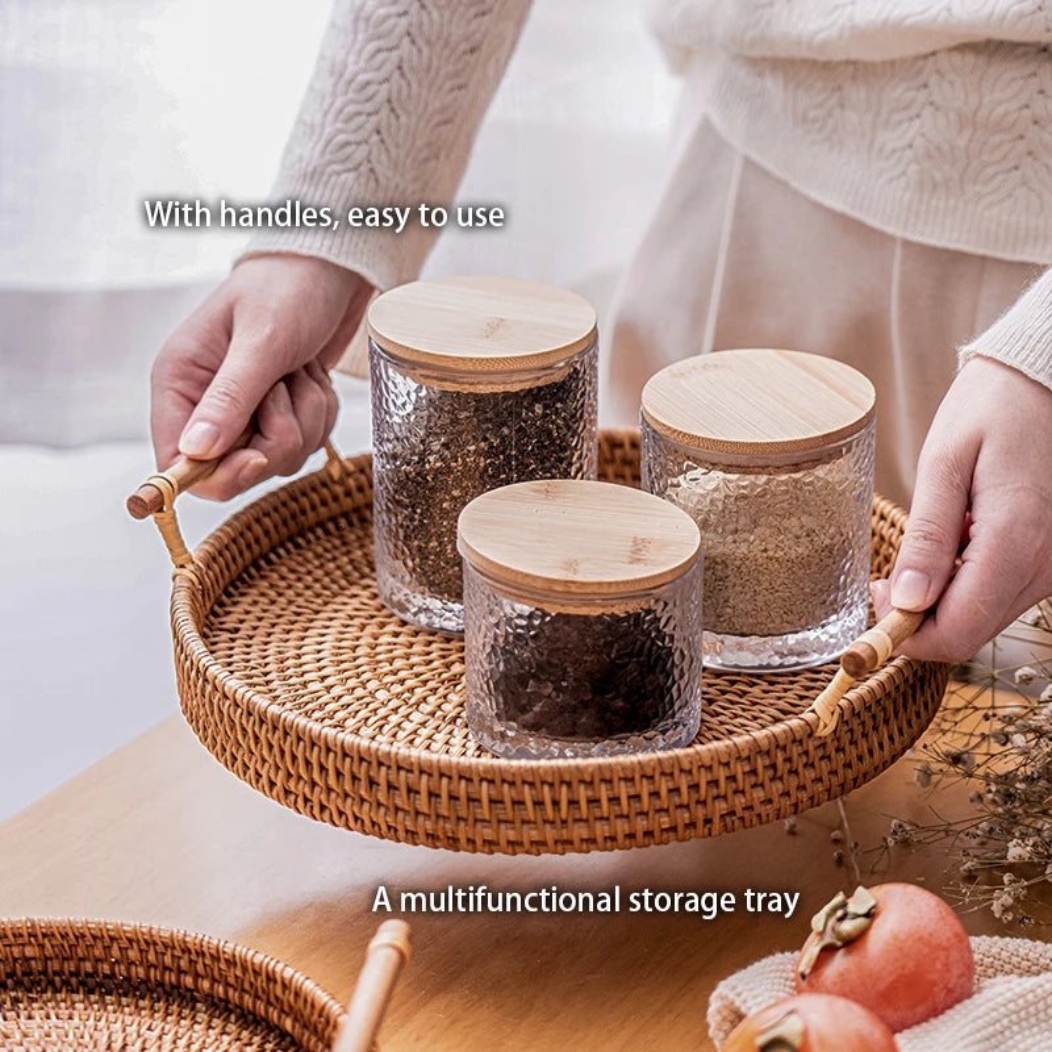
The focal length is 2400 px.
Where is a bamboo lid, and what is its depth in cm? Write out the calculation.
Position in the image: (576, 538)
Edges: (458, 530), (700, 543)
Size in pixels = √((700 - 458)² + (543 - 530)²) = 242 px
Physical size ≈ 9.4 cm
Depth = focal length × physical size / size in pixels = 2400 × 9.4 / 242 = 93.2 cm
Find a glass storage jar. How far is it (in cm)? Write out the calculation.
Position in the image: (468, 420)
Edges: (395, 612), (521, 280)
Size in pixels = √((521 - 395)² + (612 - 280)²) = 355 px
Physical size ≈ 15.2 cm
Depth = focal length × physical size / size in pixels = 2400 × 15.2 / 355 = 102.8 cm
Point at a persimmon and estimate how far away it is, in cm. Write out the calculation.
Position in the image: (889, 954)
Edges: (806, 942), (973, 965)
Size in pixels = √((973 - 806)² + (965 - 942)²) = 169 px
Physical size ≈ 5.9 cm
Depth = focal length × physical size / size in pixels = 2400 × 5.9 / 169 = 83.8 cm
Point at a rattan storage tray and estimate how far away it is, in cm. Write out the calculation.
Position in the image: (406, 721)
Edges: (175, 642), (875, 773)
Size in pixels = √((875 - 175)² + (773 - 642)²) = 712 px
Physical size ≈ 28.4 cm
Depth = focal length × physical size / size in pixels = 2400 × 28.4 / 712 = 95.7 cm
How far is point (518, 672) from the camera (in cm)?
92.8
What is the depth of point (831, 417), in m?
0.982
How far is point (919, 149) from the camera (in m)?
1.129
